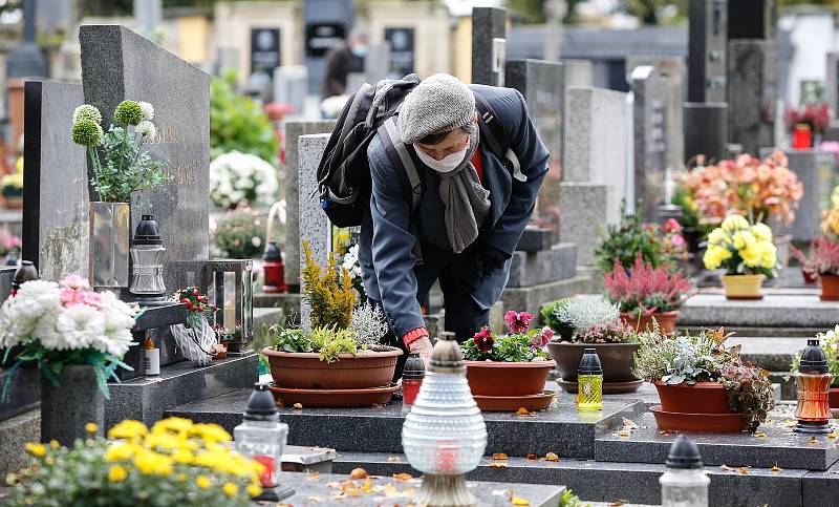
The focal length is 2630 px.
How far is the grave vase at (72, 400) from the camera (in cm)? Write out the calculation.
Opposite edges: (71, 365), (71, 446)
Physical span ≈ 28.3 cm
Apparent span = 446 - 365 = 81 px
Depth = focal length * physical span / apparent span = 2630 * 28.3 / 81 = 918.9 cm
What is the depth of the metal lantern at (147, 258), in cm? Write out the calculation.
Opposite edges: (147, 213), (147, 304)
Physical span ≈ 39.3 cm
Apparent span = 304 - 213 = 91 px
Depth = focal length * physical span / apparent span = 2630 * 39.3 / 91 = 1135.8 cm
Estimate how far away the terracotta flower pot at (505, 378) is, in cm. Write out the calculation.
Opposite edges: (466, 369), (554, 368)
Physical span ≈ 37.6 cm
Apparent span = sqrt((554 - 466)^2 + (369 - 368)^2) = 88 px
Depth = focal length * physical span / apparent span = 2630 * 37.6 / 88 = 1123.7 cm
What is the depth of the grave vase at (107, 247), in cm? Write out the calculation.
Opposite edges: (113, 202), (113, 291)
Physical span ≈ 38.1 cm
Apparent span = 291 - 202 = 89 px
Depth = focal length * physical span / apparent span = 2630 * 38.1 / 89 = 1125.9 cm
